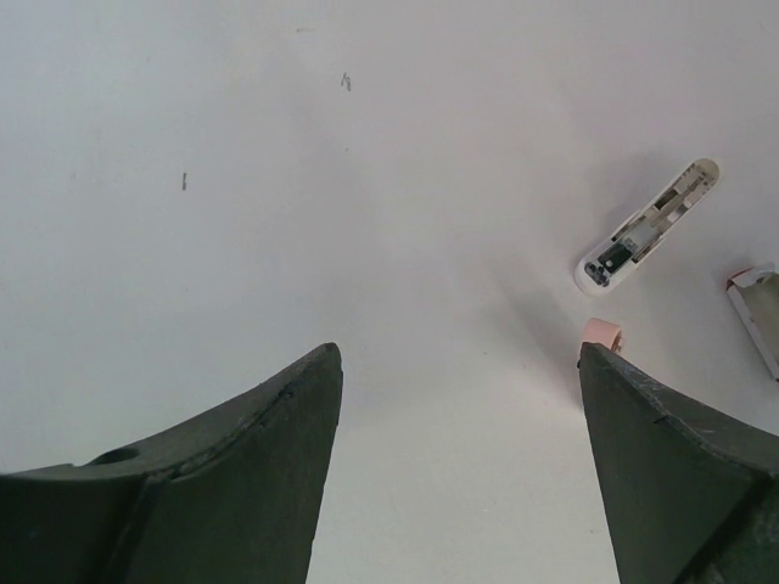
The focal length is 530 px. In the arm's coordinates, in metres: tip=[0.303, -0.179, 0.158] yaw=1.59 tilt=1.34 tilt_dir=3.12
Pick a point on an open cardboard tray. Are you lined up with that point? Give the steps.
Open cardboard tray: pixel (775, 323)
Going straight down, the gripper lands at: (417, 447)
Gap right in the picture: about 0.236 m
Gap up in the picture: about 0.084 m
Picture right, in the arm's axes = (cos(yaw), sin(yaw)) = (cos(1.59), sin(1.59)) = (-0.019, 1.000)
Picture up, in the arm's axes = (-sin(yaw), cos(yaw)) = (-1.000, -0.019)
Move = gap right * picture right + gap up * picture up = 0.236 * (-0.019, 1.000) + 0.084 * (-1.000, -0.019) = (-0.088, 0.234) m
Goal = tip + move = (0.303, -0.179) + (-0.088, 0.234) = (0.215, 0.055) m
Length of the move = sqrt((-0.088)^2 + 0.234^2) = 0.250 m
Lined up (within 0.02 m)? 0.250 >= 0.02, so no
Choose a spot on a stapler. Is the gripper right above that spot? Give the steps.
Stapler: pixel (653, 225)
Going straight down, the gripper lands at: (417, 447)
Gap right in the picture: about 0.146 m
Gap up in the picture: about 0.138 m
Picture right, in the arm's axes = (cos(yaw), sin(yaw)) = (cos(1.59), sin(1.59)) = (-0.019, 1.000)
Picture up, in the arm's axes = (-sin(yaw), cos(yaw)) = (-1.000, -0.019)
Move = gap right * picture right + gap up * picture up = 0.146 * (-0.019, 1.000) + 0.138 * (-1.000, -0.019) = (-0.141, 0.143) m
Goal = tip + move = (0.303, -0.179) + (-0.141, 0.143) = (0.162, -0.036) m
Length of the move = sqrt((-0.141)^2 + 0.143^2) = 0.201 m
Lined up (within 0.02 m)? 0.201 >= 0.02, so no
